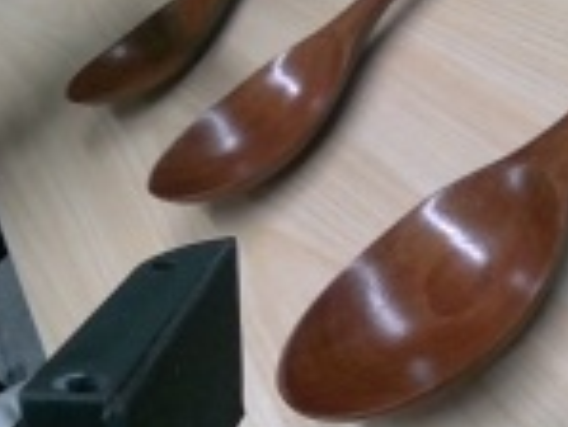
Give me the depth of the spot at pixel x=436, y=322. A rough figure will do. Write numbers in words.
fifteen centimetres
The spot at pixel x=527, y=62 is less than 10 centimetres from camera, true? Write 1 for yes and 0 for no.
0
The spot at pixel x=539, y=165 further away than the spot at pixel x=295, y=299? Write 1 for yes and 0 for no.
0
